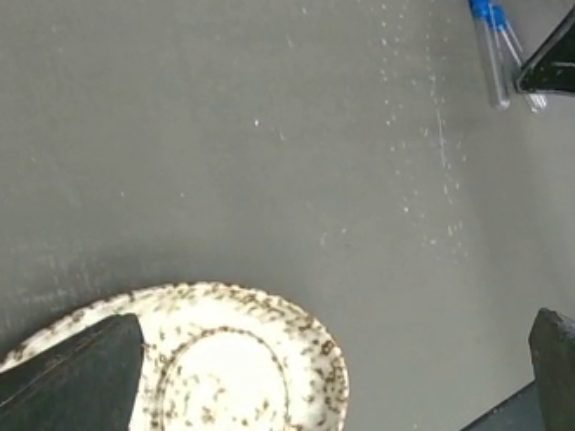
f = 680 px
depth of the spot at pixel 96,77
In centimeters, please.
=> 28.2
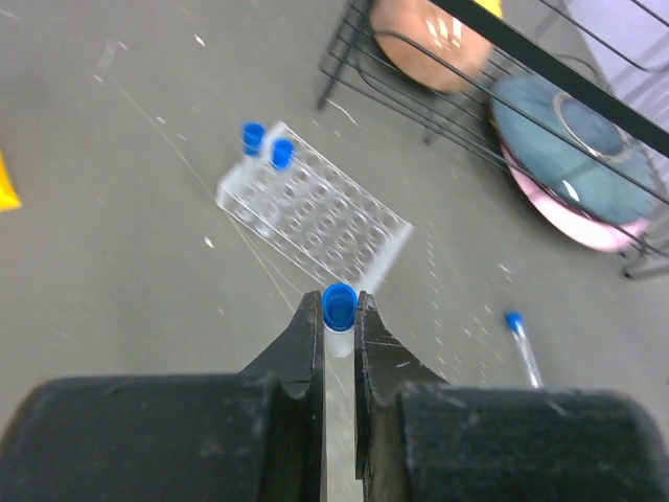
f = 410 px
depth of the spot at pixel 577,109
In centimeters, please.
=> 42.6
